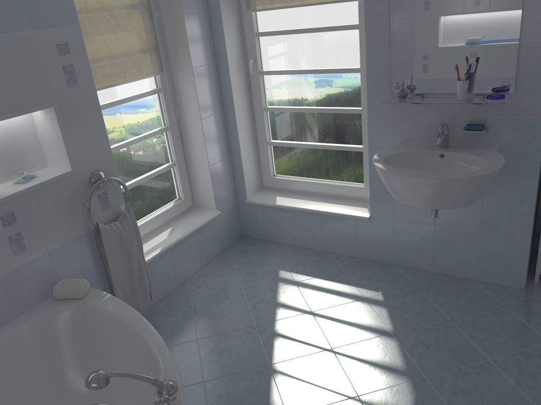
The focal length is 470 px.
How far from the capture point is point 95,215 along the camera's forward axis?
2487 millimetres

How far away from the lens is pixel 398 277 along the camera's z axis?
2933 mm

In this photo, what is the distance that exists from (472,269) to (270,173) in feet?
5.10

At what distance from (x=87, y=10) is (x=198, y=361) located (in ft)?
6.38

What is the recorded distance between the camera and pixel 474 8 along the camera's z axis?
7.43 feet

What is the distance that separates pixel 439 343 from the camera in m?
2.36

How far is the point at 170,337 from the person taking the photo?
8.64 feet

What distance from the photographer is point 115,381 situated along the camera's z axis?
2.15m

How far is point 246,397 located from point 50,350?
0.94 meters

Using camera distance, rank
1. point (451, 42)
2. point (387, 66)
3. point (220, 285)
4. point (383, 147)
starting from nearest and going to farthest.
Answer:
point (451, 42), point (387, 66), point (383, 147), point (220, 285)

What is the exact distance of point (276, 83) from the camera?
10.6ft

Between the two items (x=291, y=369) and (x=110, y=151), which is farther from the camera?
(x=110, y=151)

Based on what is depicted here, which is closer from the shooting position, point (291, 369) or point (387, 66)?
point (291, 369)

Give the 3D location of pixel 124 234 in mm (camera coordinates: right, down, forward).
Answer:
(-802, 176, 2582)

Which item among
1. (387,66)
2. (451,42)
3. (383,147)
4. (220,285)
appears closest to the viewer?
(451,42)

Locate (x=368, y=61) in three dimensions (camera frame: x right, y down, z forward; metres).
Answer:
(0.55, -0.80, 2.64)

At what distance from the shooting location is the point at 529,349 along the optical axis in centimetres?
225

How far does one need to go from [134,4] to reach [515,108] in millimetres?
2179

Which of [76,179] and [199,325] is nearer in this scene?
[76,179]

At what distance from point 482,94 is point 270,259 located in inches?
67.4

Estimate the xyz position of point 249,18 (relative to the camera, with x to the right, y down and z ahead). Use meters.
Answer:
(-0.14, -1.23, 3.14)

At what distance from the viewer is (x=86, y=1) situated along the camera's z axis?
2482mm

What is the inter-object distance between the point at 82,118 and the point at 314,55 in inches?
58.7
